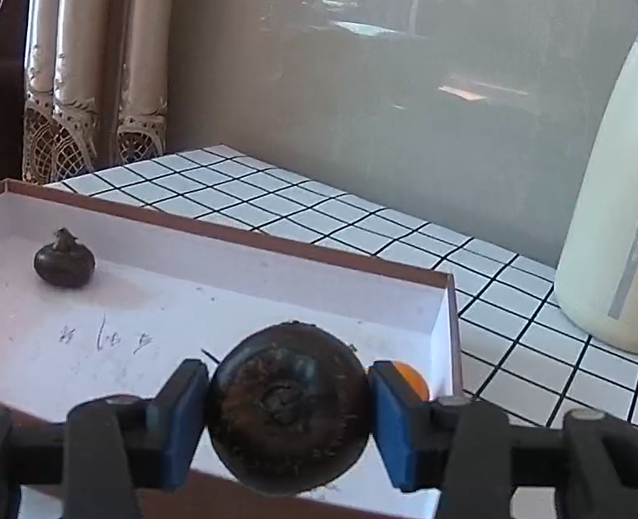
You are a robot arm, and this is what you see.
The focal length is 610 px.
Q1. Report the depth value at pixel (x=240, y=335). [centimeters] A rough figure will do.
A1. ~37 cm

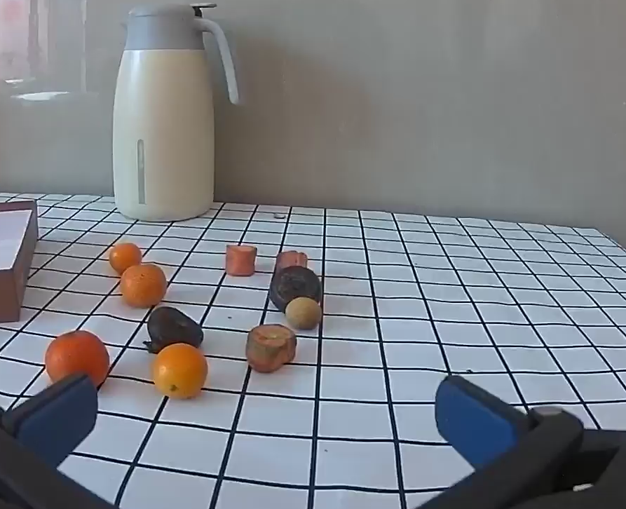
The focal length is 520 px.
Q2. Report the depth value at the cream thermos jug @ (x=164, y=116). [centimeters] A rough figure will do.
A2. ~60 cm

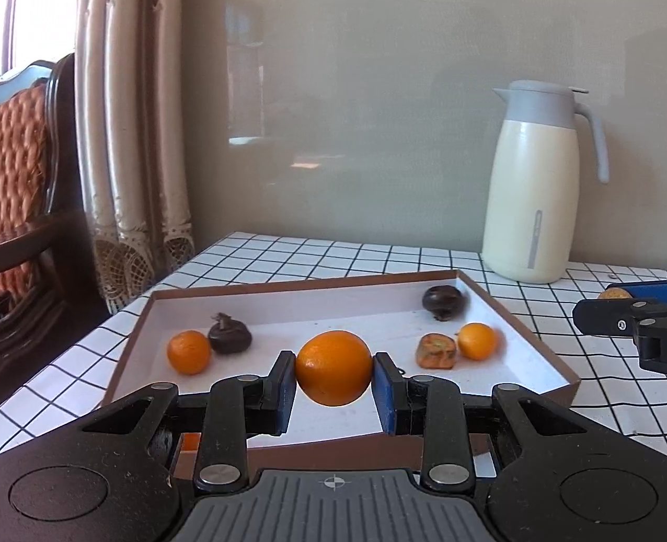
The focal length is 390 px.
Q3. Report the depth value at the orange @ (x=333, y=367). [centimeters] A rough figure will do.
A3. ~13 cm

